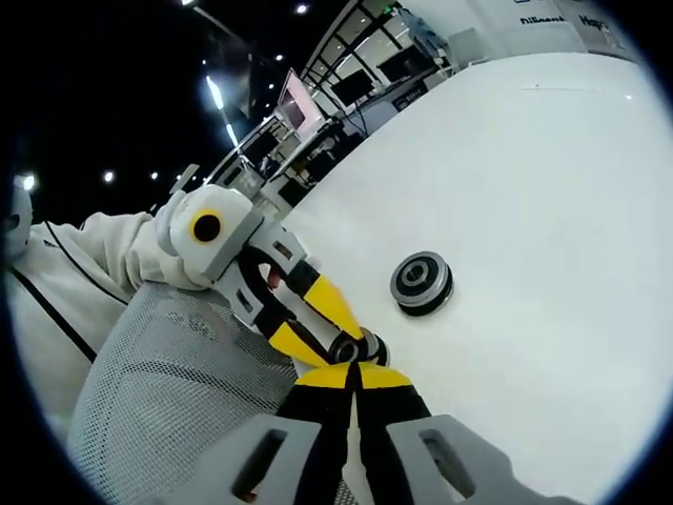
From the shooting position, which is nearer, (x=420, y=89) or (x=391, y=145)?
(x=391, y=145)

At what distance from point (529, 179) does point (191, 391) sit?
34.6cm

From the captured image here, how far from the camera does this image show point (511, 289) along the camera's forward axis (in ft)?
0.35

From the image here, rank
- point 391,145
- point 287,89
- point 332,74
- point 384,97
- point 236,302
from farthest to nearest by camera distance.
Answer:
point 332,74 > point 384,97 > point 287,89 > point 391,145 > point 236,302

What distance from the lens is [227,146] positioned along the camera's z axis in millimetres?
4201

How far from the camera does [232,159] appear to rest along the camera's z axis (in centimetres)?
444.3

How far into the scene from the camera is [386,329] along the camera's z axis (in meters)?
0.15

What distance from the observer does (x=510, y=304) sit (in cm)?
10.1

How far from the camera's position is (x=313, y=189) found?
1.922 ft

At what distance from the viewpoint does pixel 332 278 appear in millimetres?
244

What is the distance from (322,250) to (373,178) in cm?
15.6

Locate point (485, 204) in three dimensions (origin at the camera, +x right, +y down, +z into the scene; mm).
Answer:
(117, -46, 160)

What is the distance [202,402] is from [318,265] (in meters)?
0.21

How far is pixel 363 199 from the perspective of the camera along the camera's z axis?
1.073 ft

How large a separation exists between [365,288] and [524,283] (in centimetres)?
13.1

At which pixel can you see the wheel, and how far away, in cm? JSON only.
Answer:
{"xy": [346, 349], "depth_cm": 13.9}

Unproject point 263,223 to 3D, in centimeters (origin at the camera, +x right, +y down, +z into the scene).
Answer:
(-7.4, -3.1, 18.6)

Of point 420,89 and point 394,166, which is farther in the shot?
point 420,89
